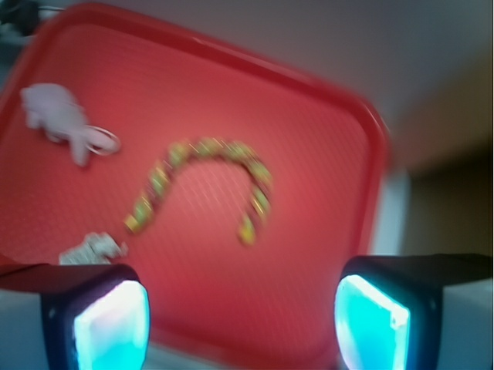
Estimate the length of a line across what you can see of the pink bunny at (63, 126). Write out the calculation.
True size ≈ 4.9 cm
Opposite edges: (50, 140), (81, 108)
Size in pixels = √((81 - 50)² + (140 - 108)²) = 45 px
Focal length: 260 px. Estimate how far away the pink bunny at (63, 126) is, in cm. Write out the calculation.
Distance = focal length · true size / size in pixels = 260 · 4.9 / 45 = 28.3 cm
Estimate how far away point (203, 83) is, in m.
0.314
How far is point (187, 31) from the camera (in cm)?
30.8
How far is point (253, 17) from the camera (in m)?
0.285
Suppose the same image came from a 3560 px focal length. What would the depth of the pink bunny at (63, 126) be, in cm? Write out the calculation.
Distance = focal length · true size / size in pixels = 3560 · 4.9 / 45 = 387.6 cm
